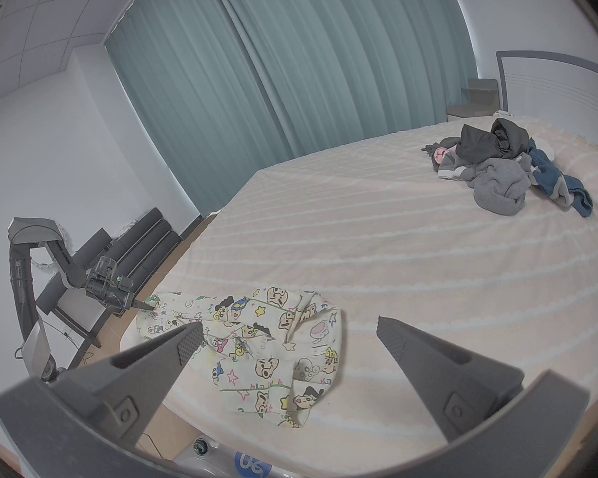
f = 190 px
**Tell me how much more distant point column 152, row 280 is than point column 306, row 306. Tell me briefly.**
Point column 152, row 280 is 1.30m farther back.

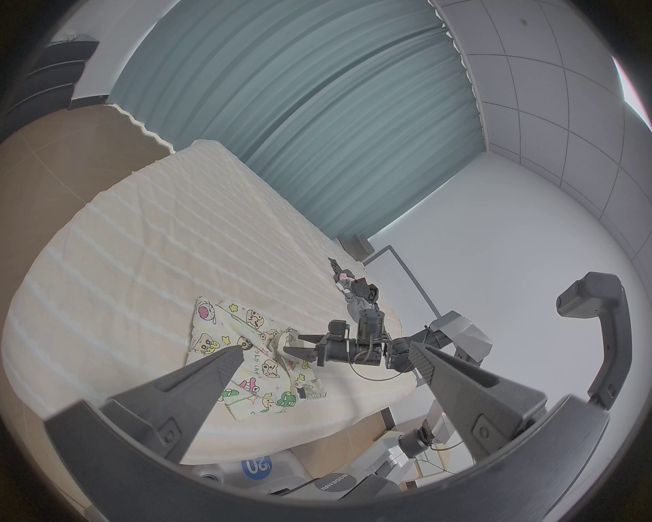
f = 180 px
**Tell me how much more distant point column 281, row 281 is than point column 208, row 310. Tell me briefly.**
Point column 281, row 281 is 0.36m farther back.

